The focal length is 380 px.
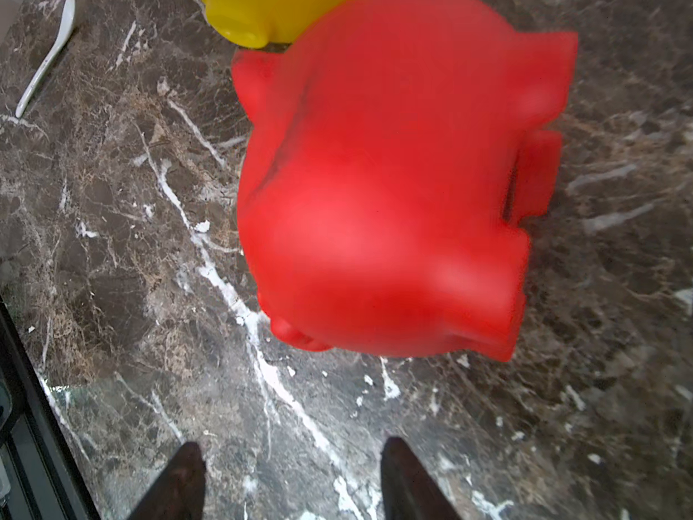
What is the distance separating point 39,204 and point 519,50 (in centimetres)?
38.0

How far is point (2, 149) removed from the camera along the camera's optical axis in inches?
13.40

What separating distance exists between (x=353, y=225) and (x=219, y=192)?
0.556 feet

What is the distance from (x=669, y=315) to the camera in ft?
0.512

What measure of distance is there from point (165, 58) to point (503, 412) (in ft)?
1.013

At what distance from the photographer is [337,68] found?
101mm

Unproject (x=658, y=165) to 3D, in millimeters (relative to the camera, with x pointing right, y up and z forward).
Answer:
(118, 35, 164)

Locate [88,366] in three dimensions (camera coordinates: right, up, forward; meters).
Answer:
(-0.189, -0.073, 0.250)

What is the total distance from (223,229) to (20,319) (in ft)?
0.730

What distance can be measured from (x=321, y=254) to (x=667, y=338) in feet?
0.452

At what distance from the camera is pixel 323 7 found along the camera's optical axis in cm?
18.0

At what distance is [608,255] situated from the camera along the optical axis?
165 millimetres

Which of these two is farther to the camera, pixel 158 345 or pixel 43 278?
pixel 43 278

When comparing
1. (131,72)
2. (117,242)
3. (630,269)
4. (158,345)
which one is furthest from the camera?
(131,72)

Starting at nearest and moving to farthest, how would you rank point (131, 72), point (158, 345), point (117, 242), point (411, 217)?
point (411, 217), point (158, 345), point (117, 242), point (131, 72)

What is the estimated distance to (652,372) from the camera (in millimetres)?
155

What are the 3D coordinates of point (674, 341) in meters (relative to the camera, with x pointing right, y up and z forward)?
(0.115, -0.027, 0.155)

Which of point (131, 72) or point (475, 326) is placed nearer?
point (475, 326)

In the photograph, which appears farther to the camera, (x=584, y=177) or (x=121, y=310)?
(x=121, y=310)

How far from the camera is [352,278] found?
9.3 centimetres

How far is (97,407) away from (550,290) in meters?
0.280

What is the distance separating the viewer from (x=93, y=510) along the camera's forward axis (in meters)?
0.231

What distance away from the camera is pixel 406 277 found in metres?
0.091
